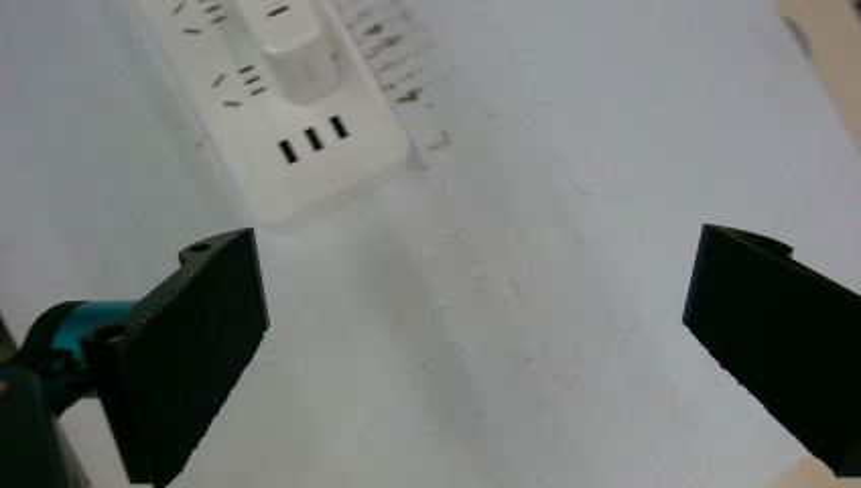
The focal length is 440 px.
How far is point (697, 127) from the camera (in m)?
0.282
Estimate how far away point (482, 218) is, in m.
0.257
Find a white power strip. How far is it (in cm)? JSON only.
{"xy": [303, 127], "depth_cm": 21.9}
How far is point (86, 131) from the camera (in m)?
0.231
